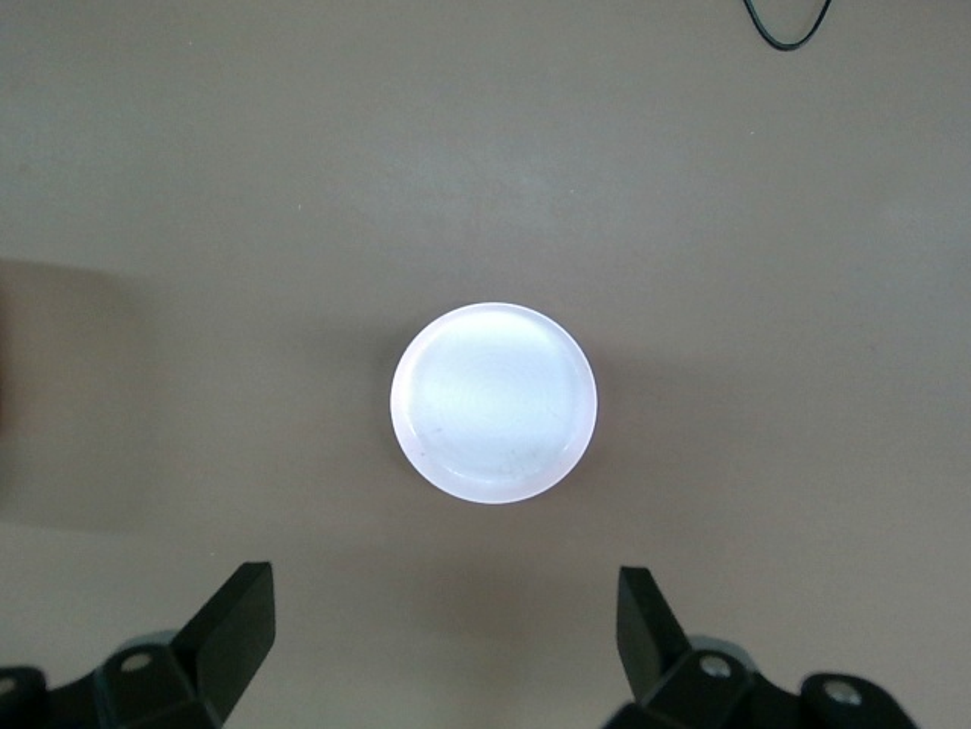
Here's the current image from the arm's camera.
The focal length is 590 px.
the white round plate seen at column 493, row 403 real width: 18.6 cm
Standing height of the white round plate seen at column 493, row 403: 1.5 cm
